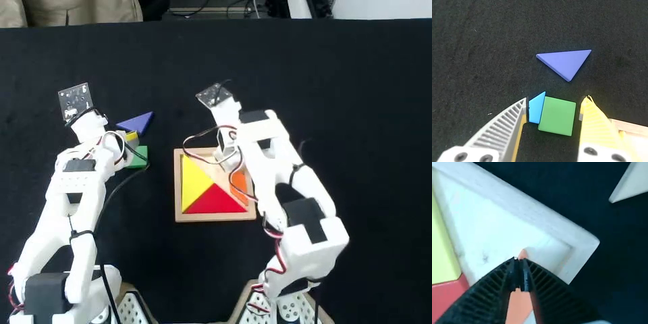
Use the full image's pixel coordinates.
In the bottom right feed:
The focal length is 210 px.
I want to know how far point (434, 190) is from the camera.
11.3cm

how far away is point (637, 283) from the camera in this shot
14.2cm

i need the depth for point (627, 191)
11.6cm

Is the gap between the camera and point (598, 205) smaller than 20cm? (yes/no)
yes

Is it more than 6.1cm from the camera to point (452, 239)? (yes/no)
yes

